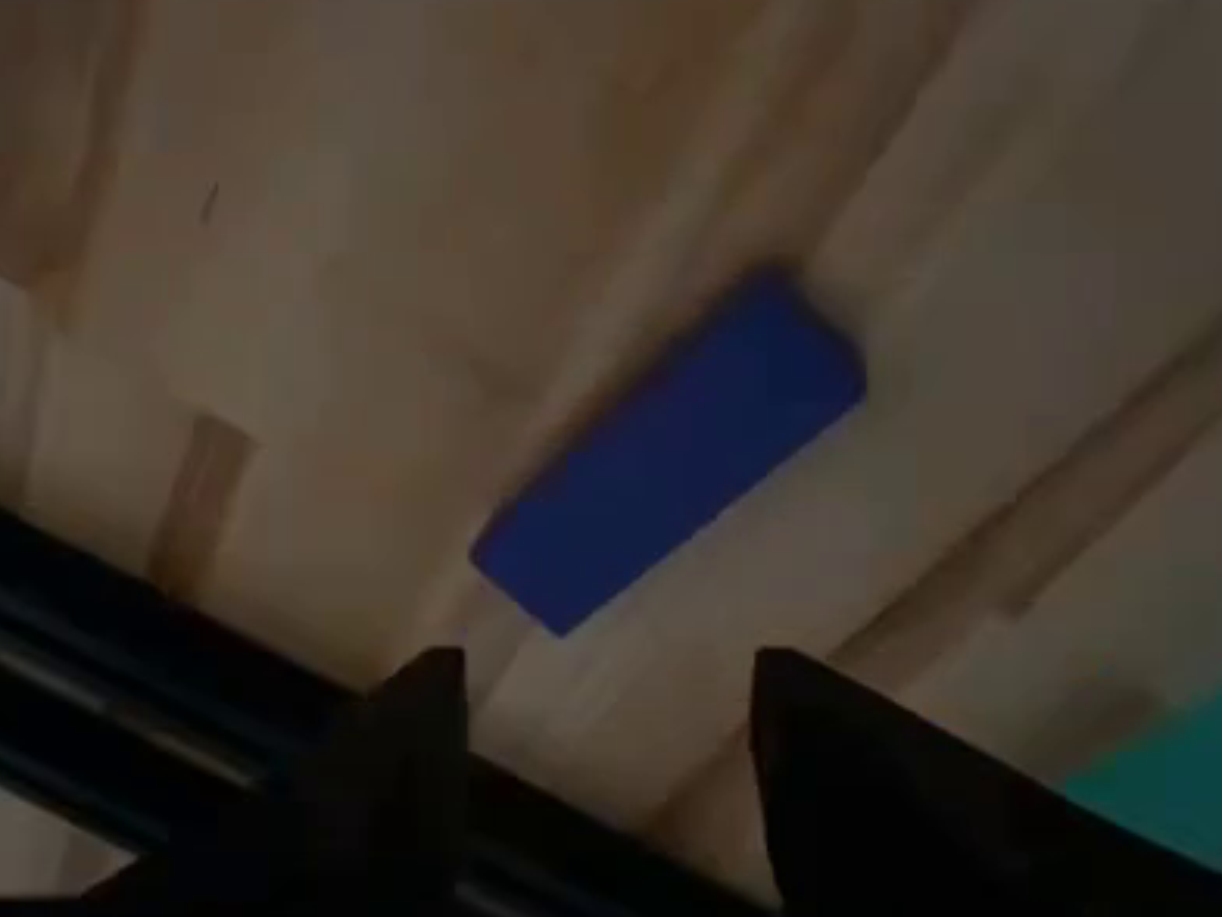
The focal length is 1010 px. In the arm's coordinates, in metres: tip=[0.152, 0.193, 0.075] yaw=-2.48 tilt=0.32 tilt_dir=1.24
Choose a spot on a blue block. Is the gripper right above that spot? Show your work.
Blue block: pixel (749, 388)
Going straight down, the gripper lands at: (693, 453)
Offset right in the picture ≈ 0.008 m
Offset up in the picture ≈ 0.010 m
Picture right, in the arm's axes = (cos(yaw), sin(yaw)) = (cos(-2.48), sin(-2.48)) = (-0.789, -0.614)
Picture up, in the arm's axes = (-sin(yaw), cos(yaw)) = (0.614, -0.789)
Move = offset right × picture right + offset up × picture up = 0.008 × (-0.789, -0.614) + 0.010 × (0.614, -0.789) = (0.000, -0.013) m
Goal = tip + move = (0.152, 0.193) + (0.000, -0.013) = (0.152, 0.180) m
Distance to move = √(0.000² + (-0.013)²) = 0.013 m
Lined up (within 0.02 m)? 0.013 < 0.02, so yes
